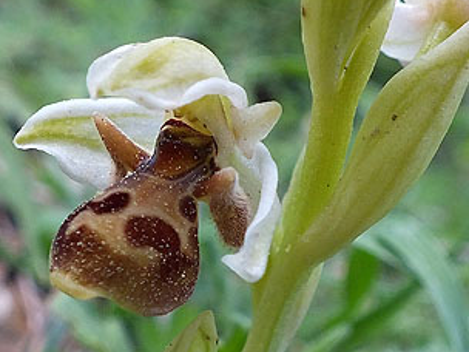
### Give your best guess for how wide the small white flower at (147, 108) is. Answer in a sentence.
I'd put it at 0.02 m.

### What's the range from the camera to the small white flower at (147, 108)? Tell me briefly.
Looks like 0.12 m.

